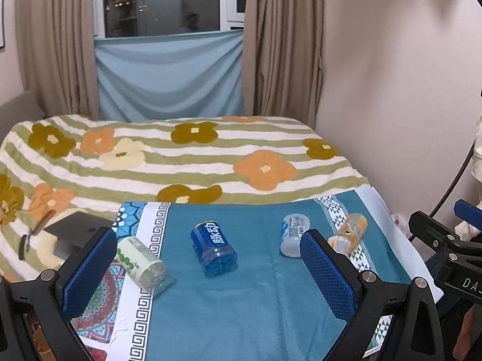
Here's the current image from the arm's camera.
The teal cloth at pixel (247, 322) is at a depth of 12 in.
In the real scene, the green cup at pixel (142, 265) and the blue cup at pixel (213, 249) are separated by 5 in, point to point.
